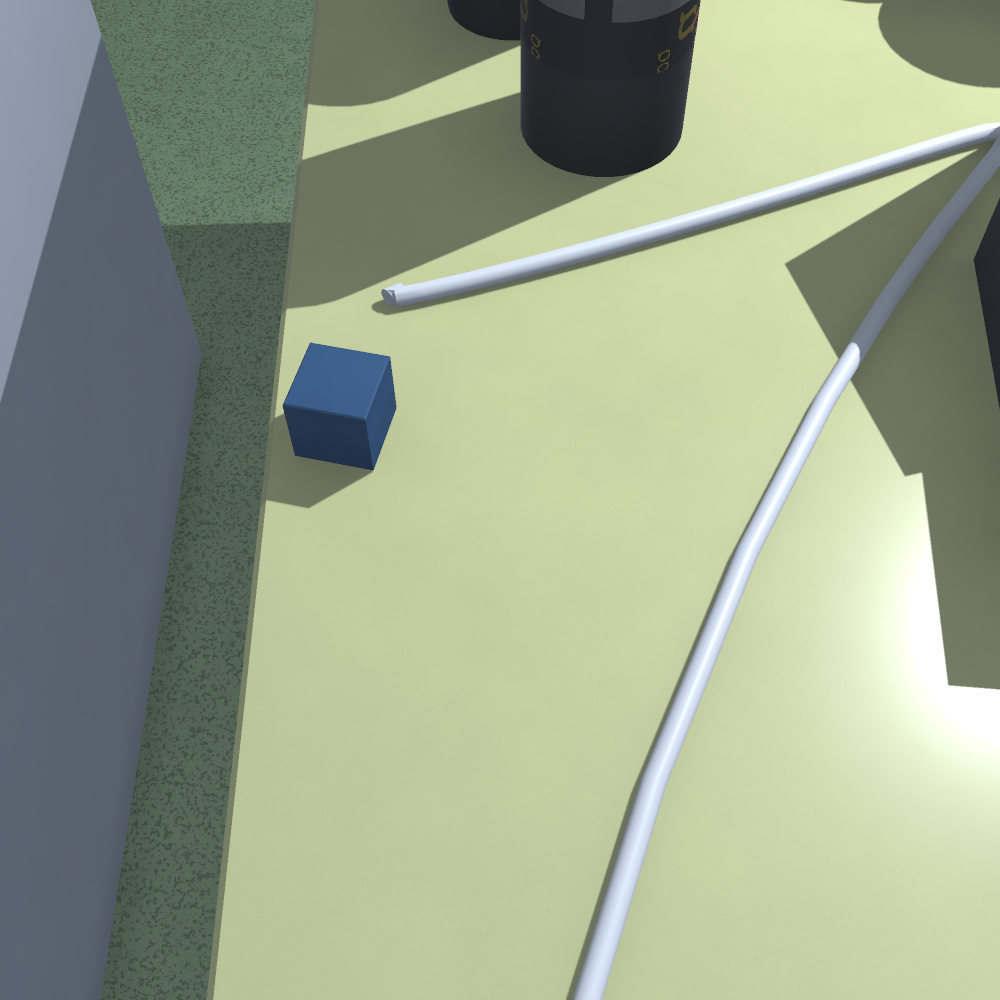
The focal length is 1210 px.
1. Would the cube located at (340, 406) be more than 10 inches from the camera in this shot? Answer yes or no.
yes
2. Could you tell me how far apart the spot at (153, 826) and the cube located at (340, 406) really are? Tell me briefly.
Around 32.7 inches.
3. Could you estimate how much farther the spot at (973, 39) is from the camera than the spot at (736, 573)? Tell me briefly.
Just about 5.8 inches.
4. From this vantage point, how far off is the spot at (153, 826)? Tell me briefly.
Looks like 41.9 inches.
